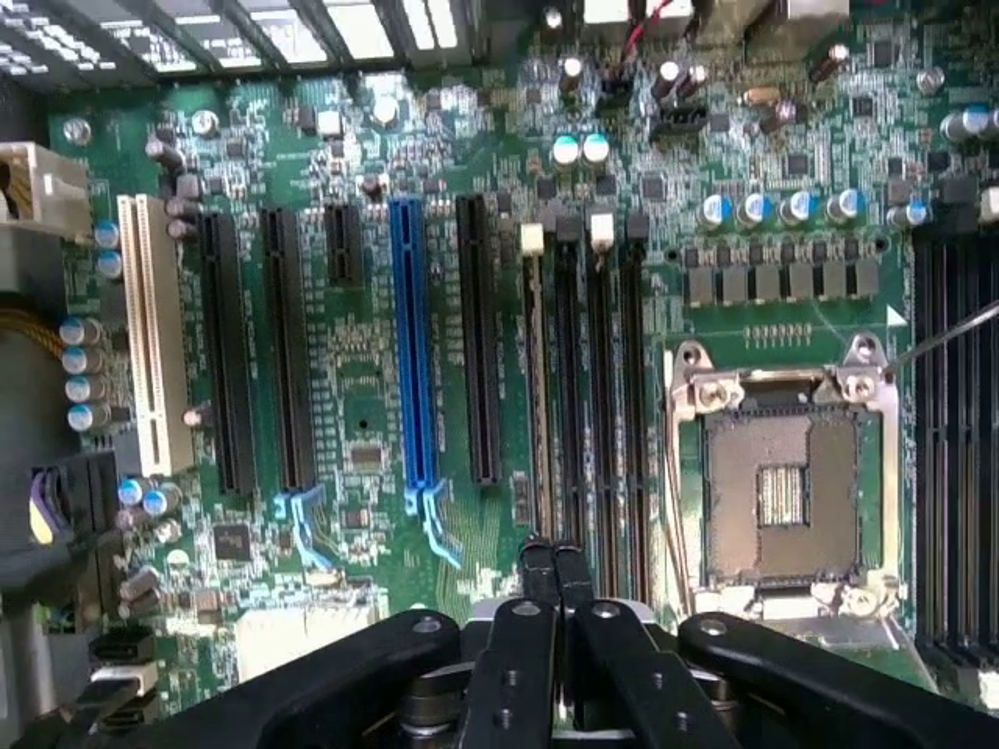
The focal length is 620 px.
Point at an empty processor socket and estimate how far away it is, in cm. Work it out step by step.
Location: (782, 484)
Edges: (780, 413), (784, 584)
Size in pixels = √((784 − 780)² + (584 − 413)²) = 171 px
True size ≈ 5.7 cm
Distance from the camera = focal length × true size / size in pixels = 620 × 5.7 / 171 = 20.7 cm
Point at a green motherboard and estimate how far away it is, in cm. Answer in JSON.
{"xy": [367, 390], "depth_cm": 20.1}
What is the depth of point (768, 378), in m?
0.196
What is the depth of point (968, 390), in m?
0.193
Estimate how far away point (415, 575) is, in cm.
20.5
